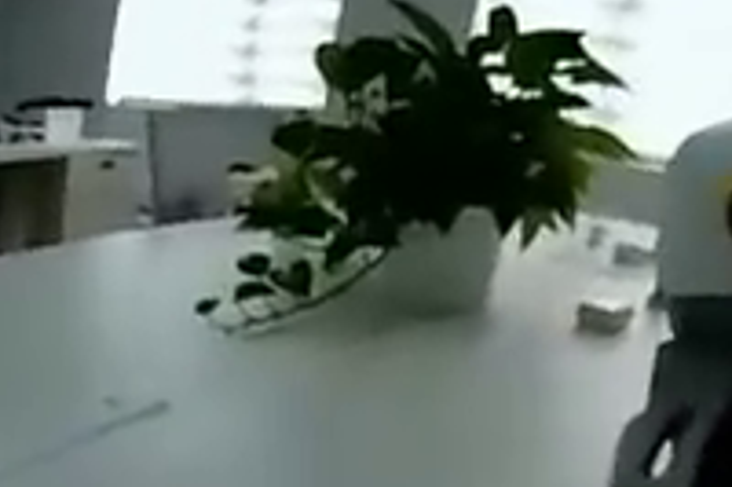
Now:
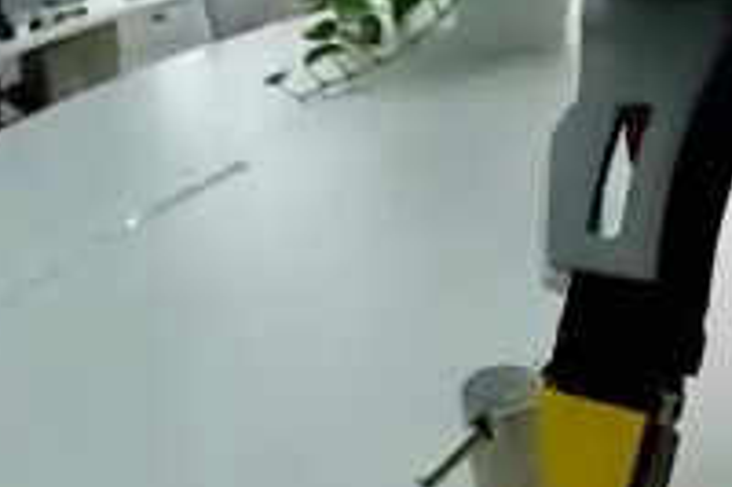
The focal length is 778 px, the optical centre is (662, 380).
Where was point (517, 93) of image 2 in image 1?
[437, 360]
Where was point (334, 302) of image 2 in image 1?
out of view
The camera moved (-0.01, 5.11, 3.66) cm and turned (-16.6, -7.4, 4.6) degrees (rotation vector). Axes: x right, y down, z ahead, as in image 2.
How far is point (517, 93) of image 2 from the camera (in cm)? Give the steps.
In image 1: (437, 360)
Lens distortion: too large to triangulate
Estimated depth ≈ 65.8 cm
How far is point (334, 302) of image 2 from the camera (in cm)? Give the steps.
In image 1: out of view, so can't triangulate
Estimated depth ≈ 33.6 cm
